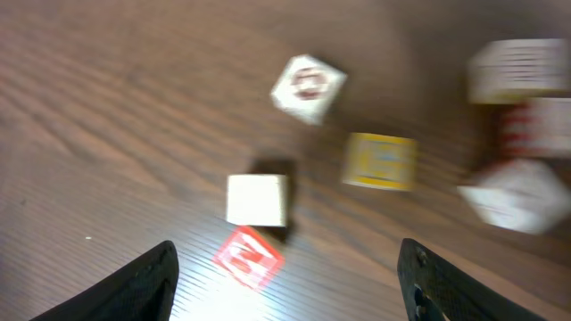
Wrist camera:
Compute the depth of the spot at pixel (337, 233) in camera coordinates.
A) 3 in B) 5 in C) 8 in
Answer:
C
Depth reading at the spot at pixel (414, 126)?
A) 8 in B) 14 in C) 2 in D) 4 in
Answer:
A
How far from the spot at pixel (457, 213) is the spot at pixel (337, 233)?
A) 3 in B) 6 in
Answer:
A
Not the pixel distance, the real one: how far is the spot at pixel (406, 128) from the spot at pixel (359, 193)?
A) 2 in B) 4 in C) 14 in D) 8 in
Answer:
A
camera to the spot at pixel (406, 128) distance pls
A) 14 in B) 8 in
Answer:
B
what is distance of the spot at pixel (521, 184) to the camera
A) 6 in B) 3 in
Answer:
A
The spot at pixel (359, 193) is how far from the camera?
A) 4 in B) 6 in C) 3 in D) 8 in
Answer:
D
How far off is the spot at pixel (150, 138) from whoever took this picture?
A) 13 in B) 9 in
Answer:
B
